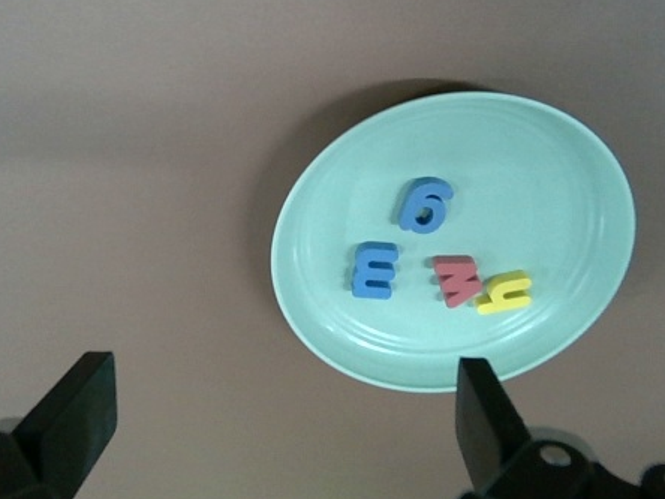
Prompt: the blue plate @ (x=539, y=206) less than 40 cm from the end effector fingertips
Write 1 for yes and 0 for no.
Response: 1

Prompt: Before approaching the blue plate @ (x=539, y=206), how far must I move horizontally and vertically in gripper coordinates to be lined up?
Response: 13.4 cm right, then 2.5 cm up

